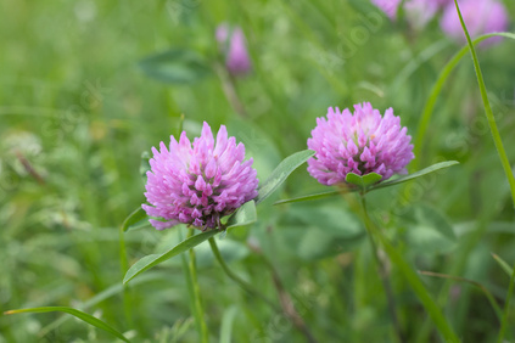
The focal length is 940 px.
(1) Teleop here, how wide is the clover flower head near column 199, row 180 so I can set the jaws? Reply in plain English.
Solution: roughly 2.8 cm
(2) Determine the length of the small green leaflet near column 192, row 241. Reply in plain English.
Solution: Maybe 3.6 cm.
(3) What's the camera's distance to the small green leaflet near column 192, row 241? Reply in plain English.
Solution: Maybe 22.7 cm.
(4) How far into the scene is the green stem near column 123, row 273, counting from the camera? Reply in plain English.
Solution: It's about 27.7 cm away.
